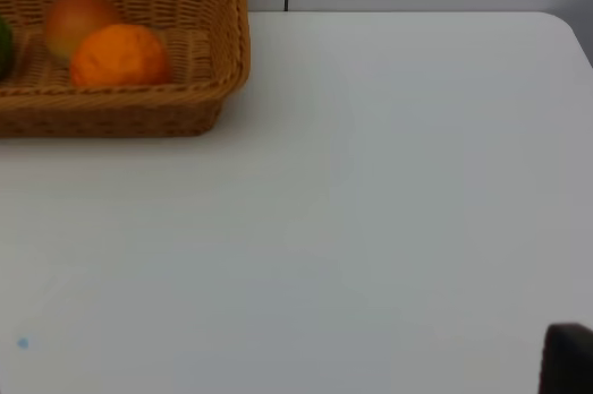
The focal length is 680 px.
Teleop check — nudging the hand 7 inches forward, would it still be short of the orange at pixel 121,54?
Yes.
Find the left/right offset of the orange at pixel 121,54 relative to the tips of the gripper. Measure in inches. Count left as positive.
3.6
